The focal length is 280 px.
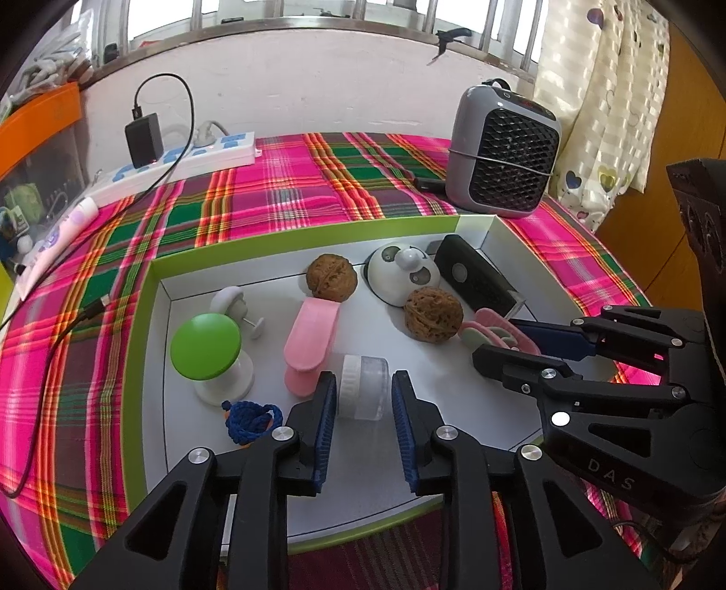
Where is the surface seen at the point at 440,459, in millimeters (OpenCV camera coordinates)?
(22, 43, 70)

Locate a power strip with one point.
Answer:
(181,159)

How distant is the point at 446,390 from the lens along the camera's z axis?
0.134 metres

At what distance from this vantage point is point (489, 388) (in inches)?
5.34

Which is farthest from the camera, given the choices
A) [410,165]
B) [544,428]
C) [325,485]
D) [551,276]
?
[410,165]

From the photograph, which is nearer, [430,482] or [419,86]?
[430,482]

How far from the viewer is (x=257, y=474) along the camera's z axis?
0.194 ft

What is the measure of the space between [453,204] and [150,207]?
31.8 centimetres

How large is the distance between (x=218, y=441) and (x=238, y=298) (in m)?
0.071

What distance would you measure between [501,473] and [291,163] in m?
0.343

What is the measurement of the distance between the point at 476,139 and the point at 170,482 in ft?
0.918

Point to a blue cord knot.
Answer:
(247, 419)

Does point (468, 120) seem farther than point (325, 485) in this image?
Yes

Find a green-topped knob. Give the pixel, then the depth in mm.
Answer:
(207, 338), 103 mm

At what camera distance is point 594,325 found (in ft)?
0.360

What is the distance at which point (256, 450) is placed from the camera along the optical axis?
0.224 feet

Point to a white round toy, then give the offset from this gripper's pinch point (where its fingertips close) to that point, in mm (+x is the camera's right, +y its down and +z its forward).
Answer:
(402, 272), offset (23, -56, 28)

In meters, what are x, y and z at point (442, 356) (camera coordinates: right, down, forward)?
(0.043, 0.026, 0.146)

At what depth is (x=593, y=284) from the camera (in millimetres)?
218

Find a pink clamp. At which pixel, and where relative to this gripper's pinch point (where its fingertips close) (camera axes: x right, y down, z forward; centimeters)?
(313,338), offset (-2.1, -2.2, -1.3)

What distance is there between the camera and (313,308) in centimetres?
13.0

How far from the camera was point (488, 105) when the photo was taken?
0.169 m

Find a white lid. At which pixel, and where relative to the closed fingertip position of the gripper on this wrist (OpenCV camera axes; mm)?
[365, 386], offset (1, -5, -27)
